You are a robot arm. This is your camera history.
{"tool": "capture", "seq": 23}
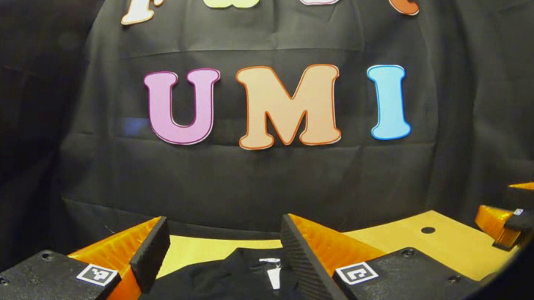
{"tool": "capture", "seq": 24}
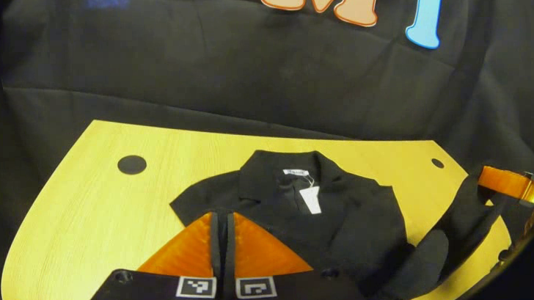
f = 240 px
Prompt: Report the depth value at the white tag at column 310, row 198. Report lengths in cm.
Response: Roughly 38.7 centimetres

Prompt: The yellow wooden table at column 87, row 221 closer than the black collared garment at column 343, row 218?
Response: Yes

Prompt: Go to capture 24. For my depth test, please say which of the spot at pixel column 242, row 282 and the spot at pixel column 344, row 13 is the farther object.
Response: The spot at pixel column 344, row 13

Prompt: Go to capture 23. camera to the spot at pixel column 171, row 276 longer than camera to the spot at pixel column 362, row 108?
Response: No

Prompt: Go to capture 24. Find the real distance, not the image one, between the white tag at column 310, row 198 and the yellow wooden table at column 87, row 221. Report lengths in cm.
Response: Roughly 34.9 centimetres

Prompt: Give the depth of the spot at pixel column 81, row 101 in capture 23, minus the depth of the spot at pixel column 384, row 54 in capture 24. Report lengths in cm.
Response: 13.5 centimetres

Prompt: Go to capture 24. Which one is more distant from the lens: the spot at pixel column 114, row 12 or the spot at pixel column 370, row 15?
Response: The spot at pixel column 370, row 15

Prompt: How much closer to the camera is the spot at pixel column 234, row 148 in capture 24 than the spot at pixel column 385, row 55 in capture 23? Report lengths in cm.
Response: 20.3 centimetres

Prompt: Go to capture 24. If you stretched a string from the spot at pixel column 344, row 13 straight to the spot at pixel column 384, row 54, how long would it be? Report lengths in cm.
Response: Roughly 18.2 centimetres

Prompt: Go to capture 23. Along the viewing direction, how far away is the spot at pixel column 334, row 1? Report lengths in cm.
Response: Roughly 63.7 centimetres

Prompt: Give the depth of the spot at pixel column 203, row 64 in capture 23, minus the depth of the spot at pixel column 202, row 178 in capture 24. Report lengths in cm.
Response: 31.1 centimetres

